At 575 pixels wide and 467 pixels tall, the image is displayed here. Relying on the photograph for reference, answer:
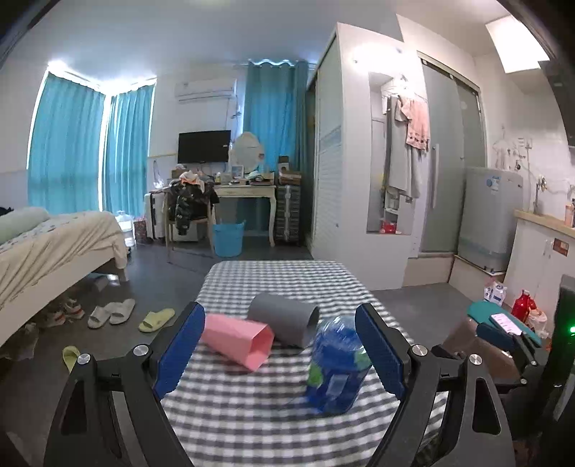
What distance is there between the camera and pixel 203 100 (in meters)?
2.417

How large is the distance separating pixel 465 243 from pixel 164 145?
3.692m

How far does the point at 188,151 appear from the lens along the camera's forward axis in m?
2.566

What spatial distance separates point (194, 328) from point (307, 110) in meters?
2.980

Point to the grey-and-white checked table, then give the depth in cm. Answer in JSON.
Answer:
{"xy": [252, 413], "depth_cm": 20.2}

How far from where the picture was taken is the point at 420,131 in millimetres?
1140

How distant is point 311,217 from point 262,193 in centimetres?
60.5

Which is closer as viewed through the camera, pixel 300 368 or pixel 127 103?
pixel 300 368

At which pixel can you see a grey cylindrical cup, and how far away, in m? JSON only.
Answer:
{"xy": [284, 318], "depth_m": 0.311}

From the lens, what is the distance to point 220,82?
7.525 ft

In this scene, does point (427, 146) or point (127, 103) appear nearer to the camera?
point (427, 146)

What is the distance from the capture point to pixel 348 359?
17.5 centimetres

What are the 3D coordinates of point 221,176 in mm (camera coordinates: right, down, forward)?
(-711, -856, 2562)

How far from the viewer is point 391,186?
4.230ft

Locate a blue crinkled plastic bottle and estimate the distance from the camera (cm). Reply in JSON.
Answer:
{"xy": [336, 363], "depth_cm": 17.9}

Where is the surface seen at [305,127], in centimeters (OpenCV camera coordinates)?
(32.8, -151.5, 251.9)

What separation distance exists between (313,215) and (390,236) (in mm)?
981

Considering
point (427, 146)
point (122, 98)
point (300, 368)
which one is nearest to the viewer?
point (300, 368)

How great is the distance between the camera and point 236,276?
56.9 centimetres

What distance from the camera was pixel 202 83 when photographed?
2.271 metres

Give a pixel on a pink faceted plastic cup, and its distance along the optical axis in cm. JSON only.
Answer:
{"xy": [237, 340], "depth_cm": 26.4}
